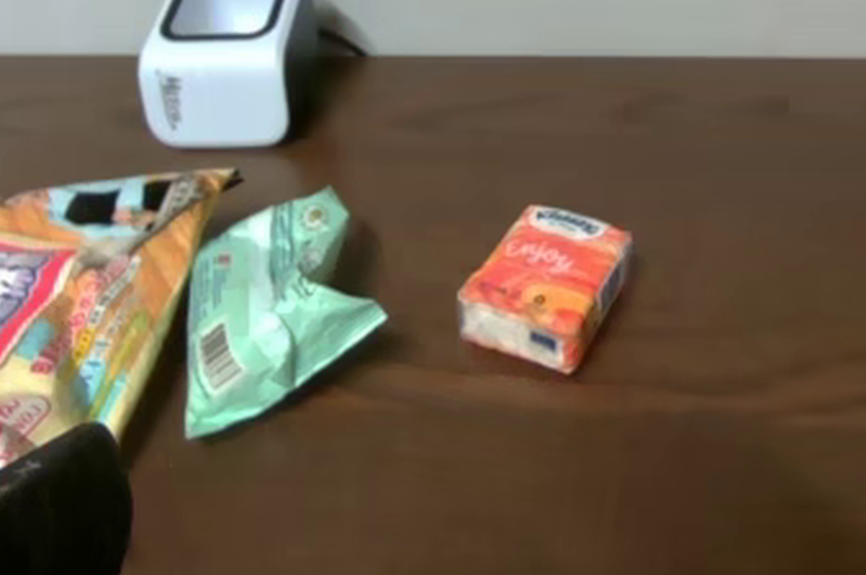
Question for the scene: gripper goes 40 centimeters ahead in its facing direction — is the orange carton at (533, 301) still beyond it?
Nope.
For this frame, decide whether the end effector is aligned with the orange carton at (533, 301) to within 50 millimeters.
Nope.
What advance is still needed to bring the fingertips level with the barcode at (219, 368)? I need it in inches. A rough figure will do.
7 inches more.
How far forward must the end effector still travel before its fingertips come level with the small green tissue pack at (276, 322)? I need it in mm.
Roughly 188 millimeters ahead of the tips.
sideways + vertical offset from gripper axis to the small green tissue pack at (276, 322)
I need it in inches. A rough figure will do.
Shift 4 inches to the left and 4 inches down.
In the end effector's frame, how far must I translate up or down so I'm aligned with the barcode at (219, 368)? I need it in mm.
For the arm to point straight at the barcode at (219, 368), its up/down shift in gripper coordinates is 119 millimeters down.
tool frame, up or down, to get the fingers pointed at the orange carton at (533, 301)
To aim directly at the orange carton at (533, 301), the end effector must shift, in its own frame, down.
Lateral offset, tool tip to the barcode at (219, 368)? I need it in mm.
Just about 118 millimeters to the left.
